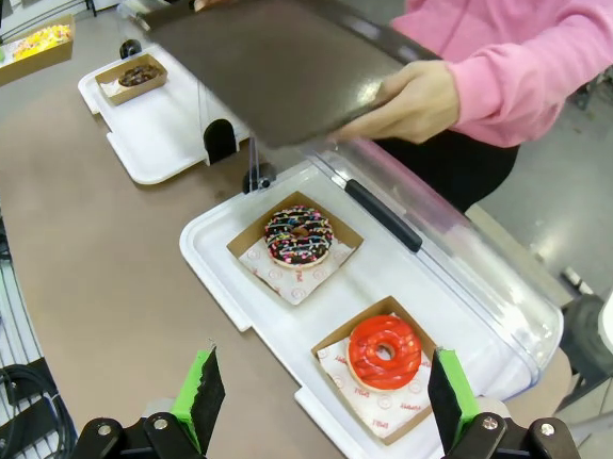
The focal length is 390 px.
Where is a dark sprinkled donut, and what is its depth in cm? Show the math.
Location: (299, 233)
Edge pixels: (267, 242), (332, 229)
Apparent size = √((332 - 267)² + (242 - 229)²) = 66 px
Physical size ≈ 9.0 cm
Distance = focal length × physical size / apparent size = 390 × 9.0 / 66 = 53.2 cm
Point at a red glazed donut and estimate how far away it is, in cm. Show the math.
Location: (386, 331)
Edge pixels: (384, 315), (384, 389)
Apparent size = 389 - 315 = 74 px
Physical size ≈ 9.0 cm
Distance = focal length × physical size / apparent size = 390 × 9.0 / 74 = 47.4 cm
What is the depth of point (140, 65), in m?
0.772
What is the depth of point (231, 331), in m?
0.478
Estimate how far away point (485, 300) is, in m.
0.522
